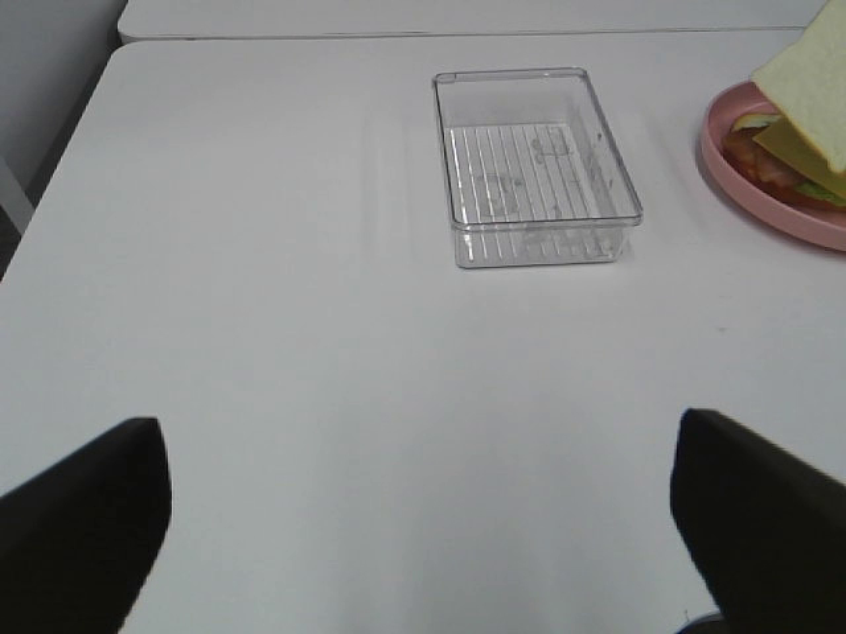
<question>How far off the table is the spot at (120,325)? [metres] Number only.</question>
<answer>0.000</answer>
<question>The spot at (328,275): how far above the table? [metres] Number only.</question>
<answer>0.000</answer>
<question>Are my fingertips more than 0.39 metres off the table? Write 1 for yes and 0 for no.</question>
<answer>0</answer>
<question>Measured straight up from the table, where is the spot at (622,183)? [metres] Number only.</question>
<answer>0.042</answer>
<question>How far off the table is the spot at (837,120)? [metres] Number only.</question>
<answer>0.071</answer>
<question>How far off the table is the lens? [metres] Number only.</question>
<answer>0.356</answer>
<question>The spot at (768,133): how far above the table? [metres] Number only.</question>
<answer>0.039</answer>
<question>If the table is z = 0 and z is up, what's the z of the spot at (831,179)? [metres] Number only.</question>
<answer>0.029</answer>
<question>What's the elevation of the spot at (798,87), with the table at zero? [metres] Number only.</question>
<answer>0.080</answer>
